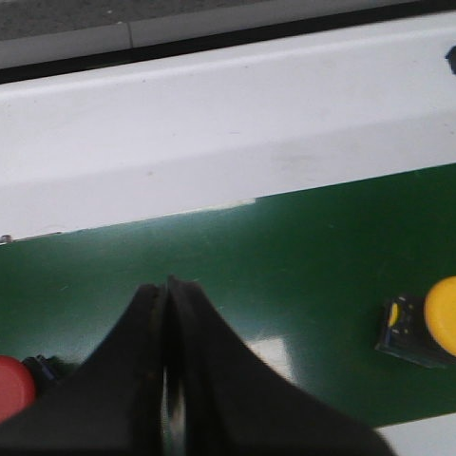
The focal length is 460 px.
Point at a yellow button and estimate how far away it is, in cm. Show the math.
Pixel: (446, 298)
Edge pixels: (446, 278), (446, 350)
Span in pixels = 350 − 278 = 72 px
Real span ≈ 3.3 cm
Distance = focal length × real span / span in pixels = 460 × 3.3 / 72 = 21.1 cm
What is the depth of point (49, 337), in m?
0.286
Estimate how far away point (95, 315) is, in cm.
28.9
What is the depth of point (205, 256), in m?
0.298
